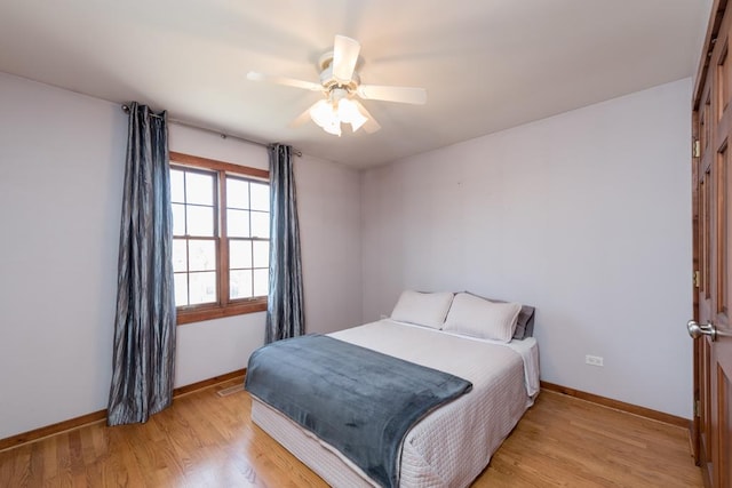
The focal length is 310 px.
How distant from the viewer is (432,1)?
154 centimetres

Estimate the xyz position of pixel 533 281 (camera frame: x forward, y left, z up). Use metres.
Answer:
(2.98, -1.61, -0.36)

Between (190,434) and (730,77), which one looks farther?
(190,434)

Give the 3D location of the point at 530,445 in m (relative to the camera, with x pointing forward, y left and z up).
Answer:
(2.09, -1.11, -1.36)

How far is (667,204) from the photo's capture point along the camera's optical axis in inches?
91.4

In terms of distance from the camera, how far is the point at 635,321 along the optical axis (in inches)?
96.2

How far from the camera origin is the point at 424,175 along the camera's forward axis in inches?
152

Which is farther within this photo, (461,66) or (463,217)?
(463,217)

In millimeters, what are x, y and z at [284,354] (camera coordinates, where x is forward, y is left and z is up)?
(2326, 615, -834)

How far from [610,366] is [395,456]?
2202 mm

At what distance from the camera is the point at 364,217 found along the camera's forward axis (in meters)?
4.62

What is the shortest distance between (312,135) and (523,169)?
217cm

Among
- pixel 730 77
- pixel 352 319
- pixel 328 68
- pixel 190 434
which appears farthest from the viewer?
pixel 352 319

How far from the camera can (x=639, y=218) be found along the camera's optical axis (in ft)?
7.95

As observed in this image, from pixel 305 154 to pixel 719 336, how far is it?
12.4ft

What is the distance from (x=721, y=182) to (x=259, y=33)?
2.22m

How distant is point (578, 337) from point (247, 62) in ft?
11.1

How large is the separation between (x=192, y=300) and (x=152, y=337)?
20.4 inches

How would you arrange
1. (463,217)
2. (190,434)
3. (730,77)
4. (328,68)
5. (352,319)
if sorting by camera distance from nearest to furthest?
(730,77) < (328,68) < (190,434) < (463,217) < (352,319)

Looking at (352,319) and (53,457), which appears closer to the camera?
(53,457)

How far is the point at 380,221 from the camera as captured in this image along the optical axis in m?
4.39

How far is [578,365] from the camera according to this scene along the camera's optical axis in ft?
8.91

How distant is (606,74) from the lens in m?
2.21
